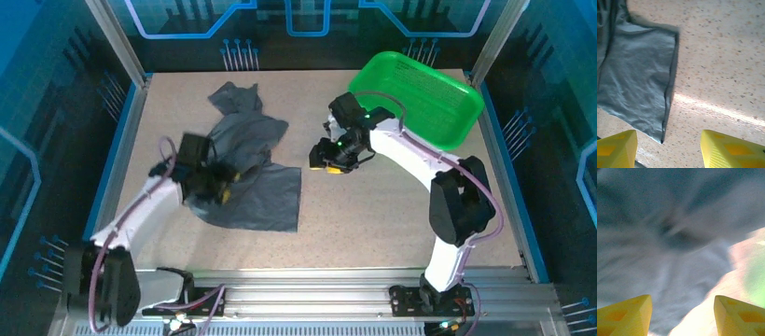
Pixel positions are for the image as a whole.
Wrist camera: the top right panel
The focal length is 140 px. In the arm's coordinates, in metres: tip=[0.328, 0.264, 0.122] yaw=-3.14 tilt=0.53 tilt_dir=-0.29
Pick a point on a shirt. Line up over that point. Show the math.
Shirt: pixel (631, 80)
Where the gripper would land: (708, 88)
Gap right in the image ≈ -0.140 m
Gap up in the image ≈ -0.007 m (measured parallel to the ground, though from here the point appears above the landing spot)
Image right, in the arm's axes = (cos(yaw), sin(yaw)) = (cos(-3.14), sin(-3.14)) = (-1.000, -0.002)
Image up, in the arm's axes = (-sin(yaw), cos(yaw)) = (0.002, -1.000)
Move = gap right × image right + gap up × image up = -0.140 × (-1.000, -0.002) + (-0.007) × (0.002, -1.000) = (0.140, 0.007) m
New position = tip + move = (0.328, 0.264) + (0.140, 0.007) = (0.468, 0.271) m
Length of the move = √(0.140² + 0.007²) = 0.140 m
Lined up before moving (within 0.02 m)? 0.140 ≥ 0.02, so no
